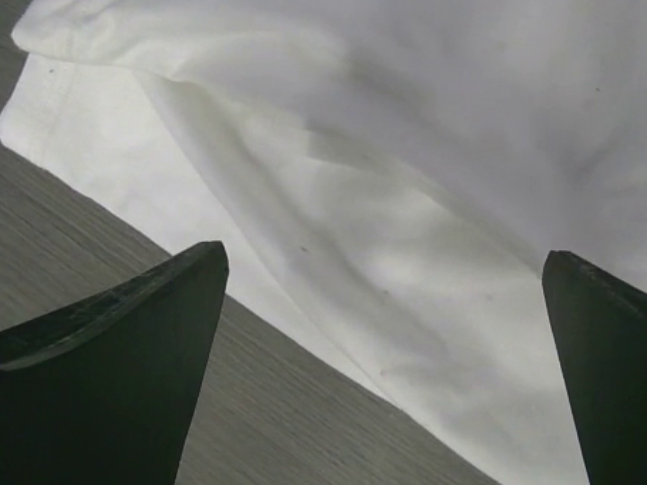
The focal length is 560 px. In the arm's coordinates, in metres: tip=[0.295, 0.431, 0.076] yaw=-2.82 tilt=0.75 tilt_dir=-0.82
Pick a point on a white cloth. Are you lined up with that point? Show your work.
White cloth: pixel (400, 76)
Spot straight below the gripper: (434, 221)
Error right in the picture ≈ -0.011 m
Error up in the picture ≈ 0.049 m
Picture right, in the arm's axes = (cos(yaw), sin(yaw)) = (cos(-2.82), sin(-2.82)) = (-0.949, -0.316)
Picture up, in the arm's axes = (-sin(yaw), cos(yaw)) = (0.316, -0.949)
Move = error right × picture right + error up × picture up = -0.011 × (-0.949, -0.316) + 0.049 × (0.316, -0.949) = (0.026, -0.043) m
Goal = tip + move = (0.295, 0.431) + (0.026, -0.043) = (0.321, 0.388) m
Length of the move = √(0.026² + (-0.043)²) = 0.050 m
Lined up (within 0.02 m)? 0.050 ≥ 0.02, so no
